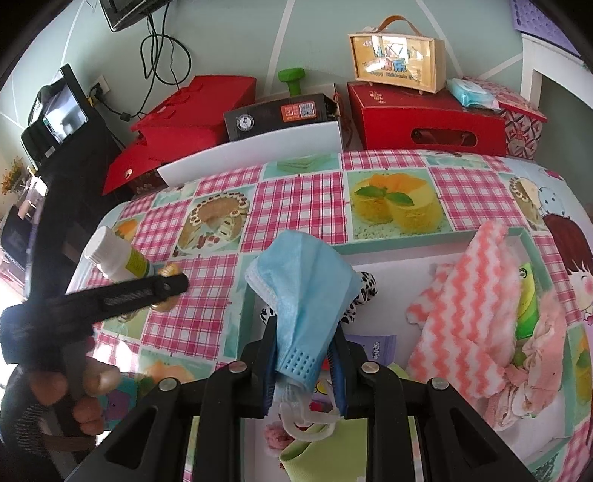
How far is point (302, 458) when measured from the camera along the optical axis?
89 millimetres

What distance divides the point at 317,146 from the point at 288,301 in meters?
0.345

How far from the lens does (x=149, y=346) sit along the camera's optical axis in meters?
0.214

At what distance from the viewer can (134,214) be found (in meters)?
0.406

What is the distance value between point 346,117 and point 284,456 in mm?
626

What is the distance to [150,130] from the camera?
0.384 meters

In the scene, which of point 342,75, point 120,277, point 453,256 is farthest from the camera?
point 342,75

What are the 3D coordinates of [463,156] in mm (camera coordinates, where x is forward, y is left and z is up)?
(284, -266, 143)

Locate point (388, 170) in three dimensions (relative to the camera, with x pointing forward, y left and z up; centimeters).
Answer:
(28.9, -12.4, 9.8)

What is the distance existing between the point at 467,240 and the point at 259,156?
1.181 feet

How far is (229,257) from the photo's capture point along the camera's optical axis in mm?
264

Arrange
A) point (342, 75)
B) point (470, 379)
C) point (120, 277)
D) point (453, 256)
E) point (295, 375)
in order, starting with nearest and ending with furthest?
point (295, 375)
point (470, 379)
point (453, 256)
point (120, 277)
point (342, 75)

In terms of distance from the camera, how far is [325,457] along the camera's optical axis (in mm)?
91

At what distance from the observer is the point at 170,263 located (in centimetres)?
29.0

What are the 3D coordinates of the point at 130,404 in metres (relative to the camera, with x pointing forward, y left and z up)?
(0.158, 0.188, -0.175)

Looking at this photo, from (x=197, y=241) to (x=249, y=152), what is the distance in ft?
0.662

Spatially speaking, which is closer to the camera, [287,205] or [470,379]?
[470,379]

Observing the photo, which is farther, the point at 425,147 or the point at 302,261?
the point at 425,147

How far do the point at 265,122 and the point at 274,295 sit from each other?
0.356 metres

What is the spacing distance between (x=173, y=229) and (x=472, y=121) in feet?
1.917

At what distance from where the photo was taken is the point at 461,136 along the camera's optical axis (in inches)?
13.33

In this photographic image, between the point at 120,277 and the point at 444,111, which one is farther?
the point at 444,111

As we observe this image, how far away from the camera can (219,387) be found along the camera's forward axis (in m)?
0.061
